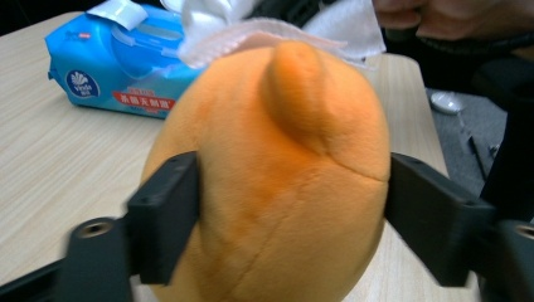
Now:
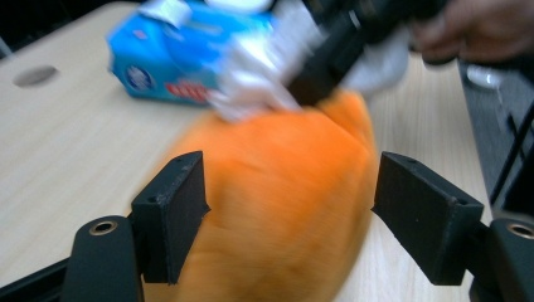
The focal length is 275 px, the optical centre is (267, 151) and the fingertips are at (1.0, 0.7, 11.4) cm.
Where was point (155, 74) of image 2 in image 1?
[101, 81]
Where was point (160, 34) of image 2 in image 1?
[108, 36]
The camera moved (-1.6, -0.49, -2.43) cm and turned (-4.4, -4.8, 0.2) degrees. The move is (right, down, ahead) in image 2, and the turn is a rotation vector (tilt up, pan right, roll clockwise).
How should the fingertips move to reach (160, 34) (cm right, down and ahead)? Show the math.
In image 1: (108, 36)
Lens distortion: small
With the camera's turn undone = (108, 36) rotated by (4.4, 4.8, -0.2) degrees = (132, 17)
Parallax in x = 132 - 160 = -28 px
Pixels from centre = 132 - 267 = -135 px
Depth = (focal length * move right - pixels from centre * move ahead) / parallax = (275 * (-1.6) - (-135) * (-2.43)) / (-28) = (-440 - 328.05) / (-28) = -768.05 / (-28) = 27.4 cm
Right of the camera = (x - centre x) * depth / focal length = (160 - 267) * 27.4 / 275 = -10.7 cm
Down from the camera = (y - centre y) * depth / focal length = (34 - 151) * 27.4 / 275 = -11.7 cm
From the fingertips = (right, down, depth) - fingertips = (-10.7, -11.7, 27.4) - (1.0, 0.7, 11.4) = (-11.7, -12.4, 16.0) cm
Would closing now pinch that exact spot? no
